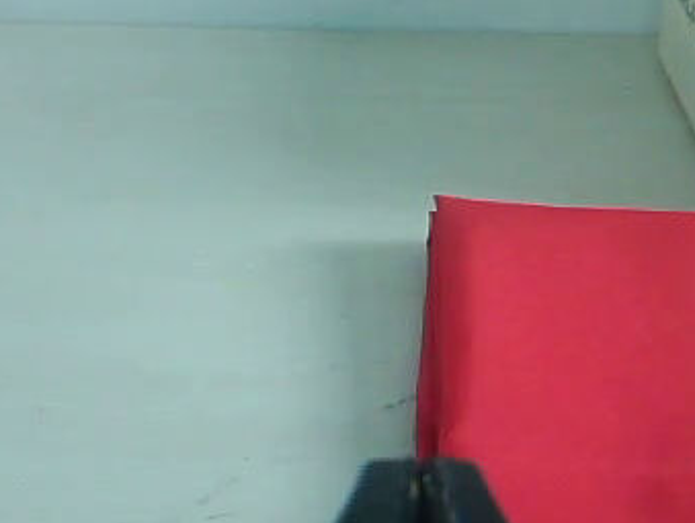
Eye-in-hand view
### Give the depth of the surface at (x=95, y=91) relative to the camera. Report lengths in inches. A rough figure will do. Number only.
23

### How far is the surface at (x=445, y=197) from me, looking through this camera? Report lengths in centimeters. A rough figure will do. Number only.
45

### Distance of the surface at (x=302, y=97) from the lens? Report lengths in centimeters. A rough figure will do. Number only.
57

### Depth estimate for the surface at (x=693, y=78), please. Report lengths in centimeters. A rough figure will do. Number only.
52

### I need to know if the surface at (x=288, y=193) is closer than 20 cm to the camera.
No

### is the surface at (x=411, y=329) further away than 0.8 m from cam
No

